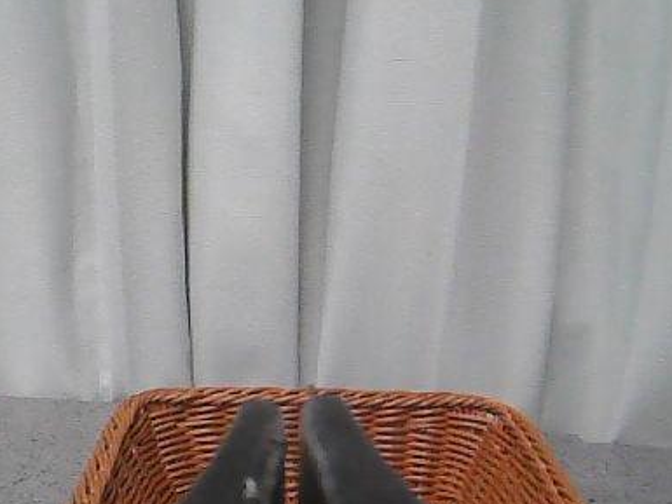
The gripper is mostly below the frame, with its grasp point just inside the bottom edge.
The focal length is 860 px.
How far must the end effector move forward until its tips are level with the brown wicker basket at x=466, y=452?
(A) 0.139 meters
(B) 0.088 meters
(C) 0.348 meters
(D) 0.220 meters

(C)

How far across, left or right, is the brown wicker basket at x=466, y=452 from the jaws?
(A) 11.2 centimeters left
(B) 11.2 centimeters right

(B)

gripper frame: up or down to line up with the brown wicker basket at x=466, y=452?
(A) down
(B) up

(A)

